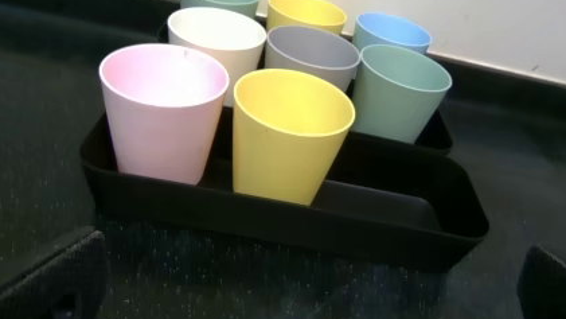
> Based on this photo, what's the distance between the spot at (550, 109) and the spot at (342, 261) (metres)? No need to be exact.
0.38
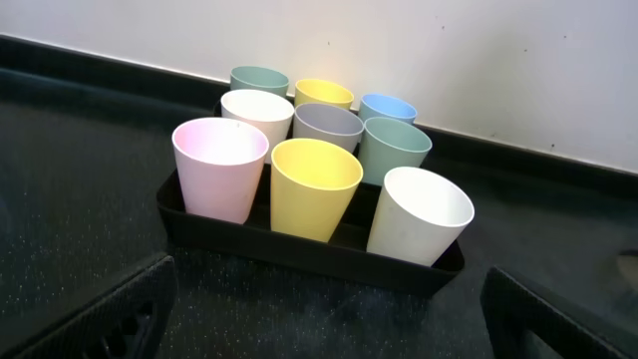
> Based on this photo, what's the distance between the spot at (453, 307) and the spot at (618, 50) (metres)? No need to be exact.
0.43
